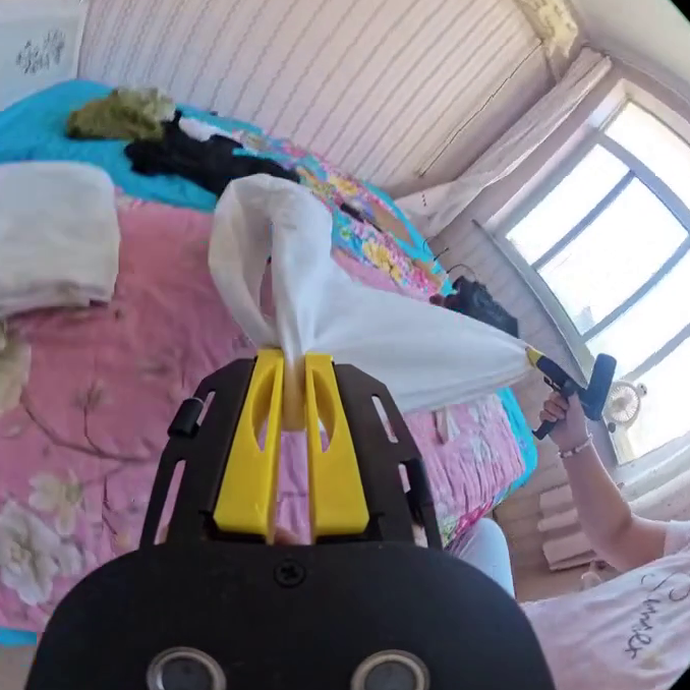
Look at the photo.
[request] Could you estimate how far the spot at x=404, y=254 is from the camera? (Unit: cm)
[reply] Its depth is about 134.6 centimeters.
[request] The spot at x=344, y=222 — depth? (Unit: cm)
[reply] It's roughly 111.5 centimeters from the lens.
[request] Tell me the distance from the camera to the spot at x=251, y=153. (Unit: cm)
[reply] Somewhere near 102.6 centimeters.
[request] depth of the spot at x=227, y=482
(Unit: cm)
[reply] Looks like 6.4 centimeters.
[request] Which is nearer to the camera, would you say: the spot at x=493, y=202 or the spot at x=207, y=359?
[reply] Looks like the spot at x=207, y=359.
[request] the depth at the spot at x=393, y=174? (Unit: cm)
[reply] 187.6 centimeters from the camera.
